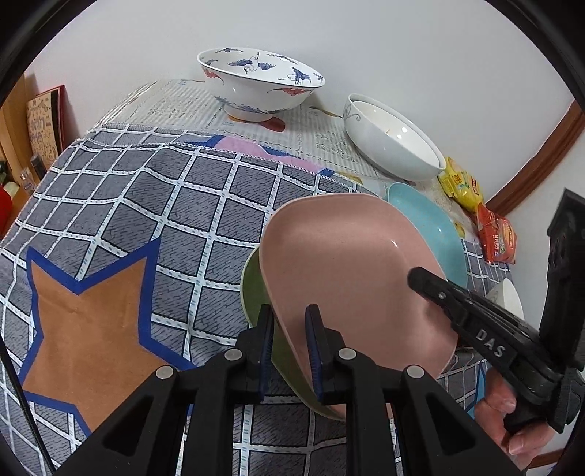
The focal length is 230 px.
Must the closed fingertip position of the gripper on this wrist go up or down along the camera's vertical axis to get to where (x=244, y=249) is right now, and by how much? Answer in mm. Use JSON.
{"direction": "up", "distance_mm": 39}

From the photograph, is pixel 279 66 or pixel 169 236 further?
pixel 279 66

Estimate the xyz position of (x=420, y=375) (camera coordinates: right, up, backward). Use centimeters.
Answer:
(4.7, -4.3, -6.2)

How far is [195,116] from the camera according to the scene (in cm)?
24.2

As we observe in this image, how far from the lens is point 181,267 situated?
14.9 cm

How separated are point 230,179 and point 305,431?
209 mm

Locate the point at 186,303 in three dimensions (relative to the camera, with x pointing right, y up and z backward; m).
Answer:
(-0.070, -0.033, -0.140)

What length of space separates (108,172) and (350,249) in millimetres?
235

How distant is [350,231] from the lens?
174 millimetres

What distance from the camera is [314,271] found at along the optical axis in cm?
15.3

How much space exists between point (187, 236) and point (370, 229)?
0.147 meters

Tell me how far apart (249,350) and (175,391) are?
0.112 feet

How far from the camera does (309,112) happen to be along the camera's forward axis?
34.2 cm

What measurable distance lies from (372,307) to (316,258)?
0.055m

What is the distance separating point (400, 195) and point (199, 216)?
0.791 ft

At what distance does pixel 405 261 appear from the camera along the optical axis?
6.79 inches

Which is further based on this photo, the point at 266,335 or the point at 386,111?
the point at 386,111

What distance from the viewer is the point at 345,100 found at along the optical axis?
1.139 feet

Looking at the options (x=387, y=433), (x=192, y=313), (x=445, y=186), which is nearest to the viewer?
(x=387, y=433)

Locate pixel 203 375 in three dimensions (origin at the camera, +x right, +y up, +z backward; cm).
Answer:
(-3.1, -4.4, -6.9)

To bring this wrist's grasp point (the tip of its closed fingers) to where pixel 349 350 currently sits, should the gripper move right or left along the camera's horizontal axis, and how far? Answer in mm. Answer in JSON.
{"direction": "right", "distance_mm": 23}

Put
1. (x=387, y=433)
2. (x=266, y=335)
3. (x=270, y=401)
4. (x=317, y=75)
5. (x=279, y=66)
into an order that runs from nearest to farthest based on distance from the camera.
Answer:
(x=387, y=433) → (x=266, y=335) → (x=270, y=401) → (x=317, y=75) → (x=279, y=66)

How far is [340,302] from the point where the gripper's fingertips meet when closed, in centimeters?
4.0

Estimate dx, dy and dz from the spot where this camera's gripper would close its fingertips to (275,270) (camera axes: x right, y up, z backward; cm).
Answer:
(-0.8, 2.5, -1.0)

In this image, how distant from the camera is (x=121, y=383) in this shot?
0.092 m

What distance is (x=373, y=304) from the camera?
154mm

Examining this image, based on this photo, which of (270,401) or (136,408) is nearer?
(136,408)
